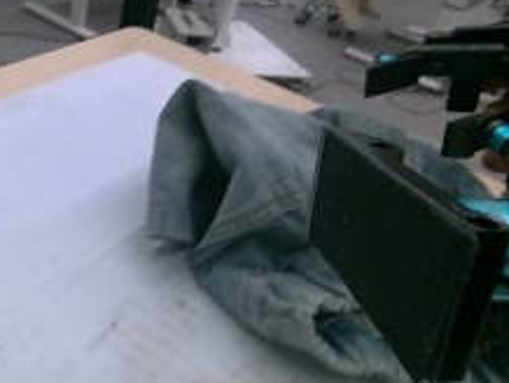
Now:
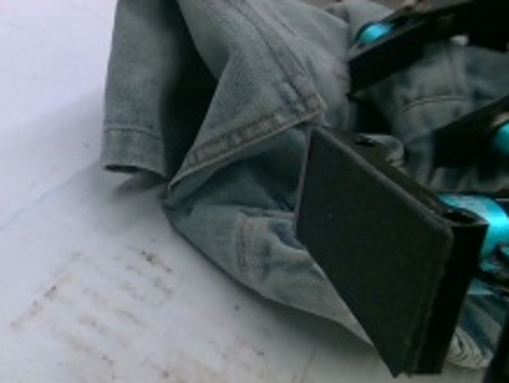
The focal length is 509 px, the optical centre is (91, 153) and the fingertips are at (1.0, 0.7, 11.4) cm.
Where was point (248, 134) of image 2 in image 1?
[251, 218]
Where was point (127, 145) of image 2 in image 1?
[164, 222]
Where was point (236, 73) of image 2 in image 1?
[242, 176]
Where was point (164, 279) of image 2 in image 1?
[191, 319]
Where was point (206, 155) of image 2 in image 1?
[222, 231]
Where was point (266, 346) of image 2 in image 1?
[262, 370]
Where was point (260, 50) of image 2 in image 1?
[258, 160]
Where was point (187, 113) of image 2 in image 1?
[208, 197]
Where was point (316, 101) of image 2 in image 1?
[298, 196]
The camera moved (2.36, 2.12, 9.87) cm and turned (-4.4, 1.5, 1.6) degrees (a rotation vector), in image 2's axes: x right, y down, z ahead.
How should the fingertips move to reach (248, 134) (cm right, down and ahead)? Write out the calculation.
Same point in image 1: (251, 218)
Lens distortion: small
Without the rotation = (251, 218) rotated by (4.4, -1.5, -1.6) degrees = (237, 174)
Disparity in y = 174 − 134 = 40 px
Pixels from centre = 174 − 153 = 21 px
Depth = (focal length × move down − pixels from centre × move ahead) ÷ disparity = (509 × 2.12 − 21 × 9.87) ÷ 40 = (1079.08 − 207.27) ÷ 40 = 871.81 ÷ 40 = 21.8 cm
Right of the camera = (x − centre x) × depth ÷ focal length = (248 − 91) × 21.8 ÷ 509 = 6.7 cm
Down from the camera = (y − centre y) × depth ÷ focal length = (134 − 153) × 21.8 ÷ 509 = -0.8 cm
Offset = (right, down, depth) − fingertips = (6.7, -0.8, 21.8) − (1.0, 0.7, 11.4) = (5.7, -1.5, 10.4) cm
Between the fingers? no
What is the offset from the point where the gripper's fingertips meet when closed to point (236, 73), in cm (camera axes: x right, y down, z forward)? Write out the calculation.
Same point in image 1: (242, 176)
Lens distortion: small
Without the rotation = (242, 176) rotated by (4.4, -1.5, -1.6) degrees = (228, 133)
Disparity in y = 133 − 73 = 60 px
Pixels from centre = 133 − 153 = -20 px
Depth = (focal length × move down − pixels from centre × move ahead) ÷ disparity = (509 × 2.12 − (-20) × 9.87) ÷ 60 = (1079.08 − (-197.4)) ÷ 60 = 1276.48 ÷ 60 = 21.3 cm
Right of the camera = (x − centre x) × depth ÷ focal length = (236 − 91) × 21.3 ÷ 509 = 6.1 cm
Down from the camera = (y − centre y) × depth ÷ focal length = (73 − 153) × 21.3 ÷ 509 = -3.3 cm
Offset = (right, down, depth) − fingertips = (6.1, -3.3, 21.3) − (1.0, 0.7, 11.4) = (5.1, -4.0, 9.9) cm
Between the fingers? no
